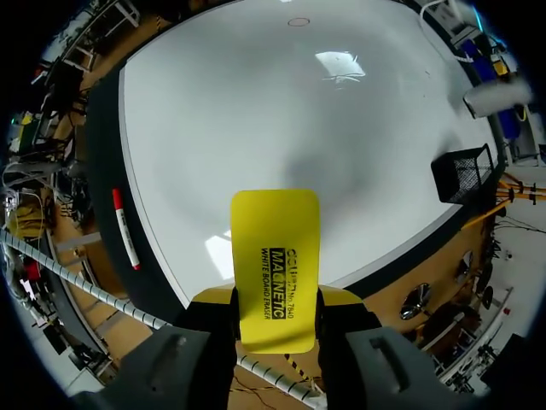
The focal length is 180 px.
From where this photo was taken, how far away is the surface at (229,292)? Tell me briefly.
About 84 mm.
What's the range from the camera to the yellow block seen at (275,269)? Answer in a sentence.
Its depth is about 88 mm.
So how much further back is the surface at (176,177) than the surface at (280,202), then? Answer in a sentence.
The gap is 125 mm.
